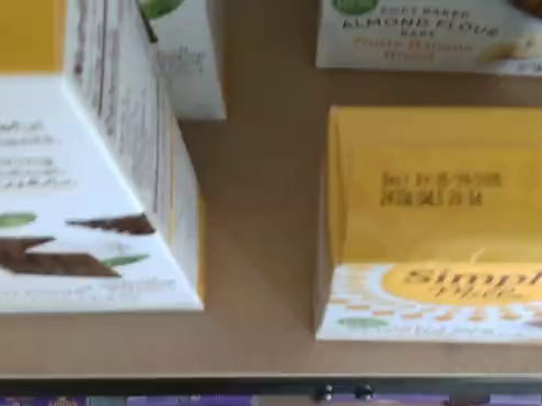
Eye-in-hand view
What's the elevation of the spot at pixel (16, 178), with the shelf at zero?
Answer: approximately 15.6 cm
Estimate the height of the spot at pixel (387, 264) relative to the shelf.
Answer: approximately 13.1 cm
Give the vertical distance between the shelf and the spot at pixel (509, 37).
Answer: approximately 2.8 cm
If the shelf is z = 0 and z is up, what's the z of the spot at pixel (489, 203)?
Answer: approximately 13.3 cm
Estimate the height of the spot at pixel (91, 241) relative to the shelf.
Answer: approximately 10.9 cm
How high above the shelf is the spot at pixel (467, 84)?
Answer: approximately 0.0 cm
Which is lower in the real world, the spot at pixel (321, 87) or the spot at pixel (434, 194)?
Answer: the spot at pixel (321, 87)
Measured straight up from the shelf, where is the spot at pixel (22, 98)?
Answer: approximately 18.9 cm
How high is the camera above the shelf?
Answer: approximately 29.7 cm
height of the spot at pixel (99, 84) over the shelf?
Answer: approximately 17.5 cm
